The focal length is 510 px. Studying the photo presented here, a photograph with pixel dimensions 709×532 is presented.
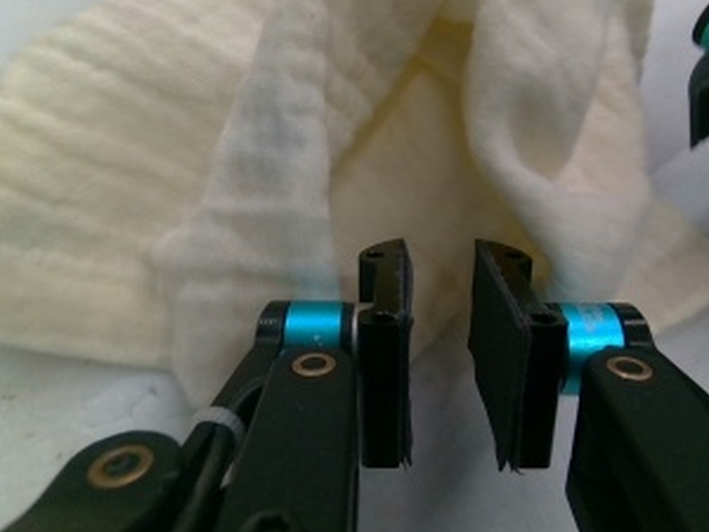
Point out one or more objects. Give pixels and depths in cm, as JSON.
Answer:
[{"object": "cloth", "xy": [244, 154], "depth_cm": 8.4}]

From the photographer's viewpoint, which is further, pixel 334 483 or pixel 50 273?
pixel 50 273

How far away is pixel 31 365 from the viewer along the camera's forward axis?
110 millimetres

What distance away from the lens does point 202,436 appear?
0.06m

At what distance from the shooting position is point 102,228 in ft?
0.29

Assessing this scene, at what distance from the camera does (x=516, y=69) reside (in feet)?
0.28

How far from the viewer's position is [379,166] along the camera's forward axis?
10.1cm

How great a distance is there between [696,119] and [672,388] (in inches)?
3.52

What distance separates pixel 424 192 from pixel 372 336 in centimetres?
3.6

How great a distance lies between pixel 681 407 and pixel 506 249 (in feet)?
0.12

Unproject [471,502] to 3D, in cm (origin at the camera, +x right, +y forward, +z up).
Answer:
(2.3, 10.0, -4.7)

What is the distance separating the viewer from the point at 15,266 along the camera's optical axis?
0.280 feet

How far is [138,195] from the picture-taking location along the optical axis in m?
0.09

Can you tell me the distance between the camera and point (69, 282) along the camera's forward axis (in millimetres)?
88

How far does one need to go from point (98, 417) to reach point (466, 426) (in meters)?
0.07

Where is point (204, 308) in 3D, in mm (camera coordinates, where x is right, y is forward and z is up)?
(-25, 87, -7)

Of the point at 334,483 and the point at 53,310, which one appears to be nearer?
the point at 334,483

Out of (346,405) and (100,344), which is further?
(100,344)
